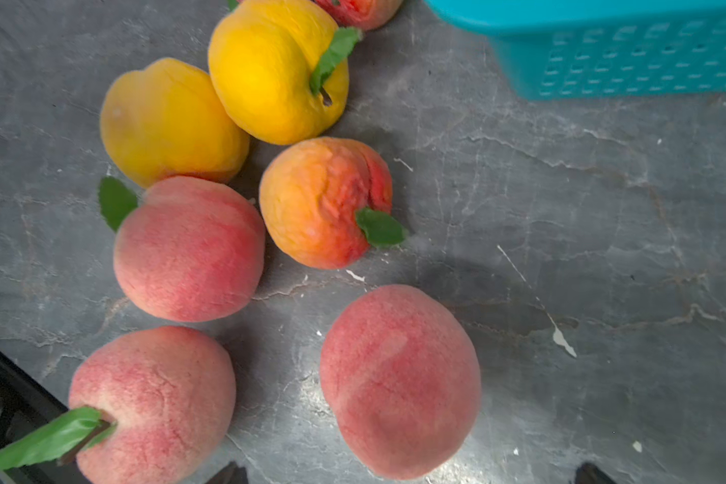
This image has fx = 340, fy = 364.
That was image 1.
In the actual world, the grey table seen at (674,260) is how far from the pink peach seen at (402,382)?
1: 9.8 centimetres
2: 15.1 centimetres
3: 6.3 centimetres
2
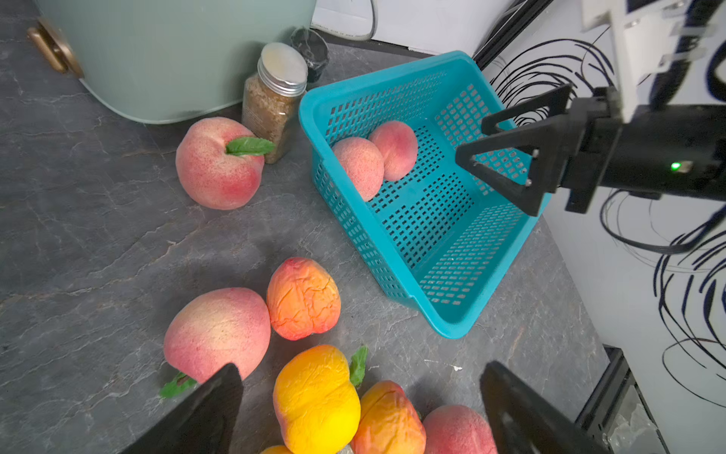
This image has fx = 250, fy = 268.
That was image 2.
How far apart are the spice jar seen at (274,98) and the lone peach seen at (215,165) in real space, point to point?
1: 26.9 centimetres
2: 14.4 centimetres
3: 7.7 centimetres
3
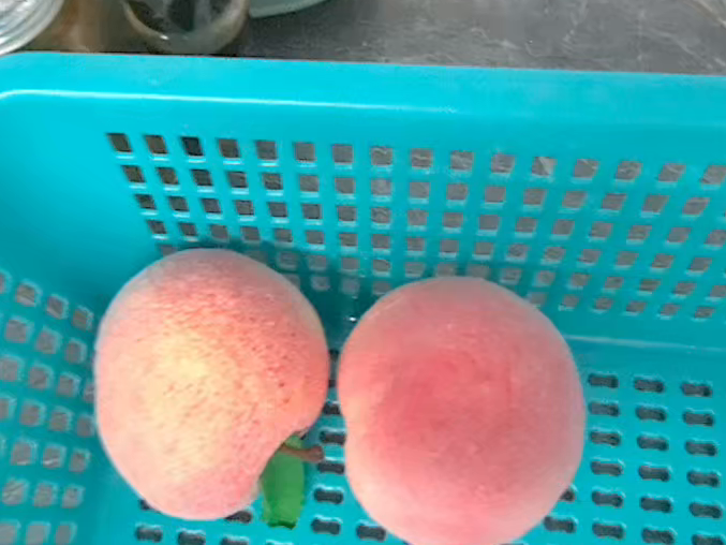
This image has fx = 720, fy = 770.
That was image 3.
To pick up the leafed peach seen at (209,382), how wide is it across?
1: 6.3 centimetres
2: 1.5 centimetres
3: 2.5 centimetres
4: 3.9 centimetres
1
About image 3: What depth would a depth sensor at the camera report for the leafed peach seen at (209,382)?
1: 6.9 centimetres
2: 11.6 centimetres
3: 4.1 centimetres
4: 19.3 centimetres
4
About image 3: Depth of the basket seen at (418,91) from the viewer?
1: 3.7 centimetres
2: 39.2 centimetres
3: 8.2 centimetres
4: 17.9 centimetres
4
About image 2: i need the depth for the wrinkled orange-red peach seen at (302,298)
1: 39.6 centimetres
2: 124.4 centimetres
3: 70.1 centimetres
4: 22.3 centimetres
4
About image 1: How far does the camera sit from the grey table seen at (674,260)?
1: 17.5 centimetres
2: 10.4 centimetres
1
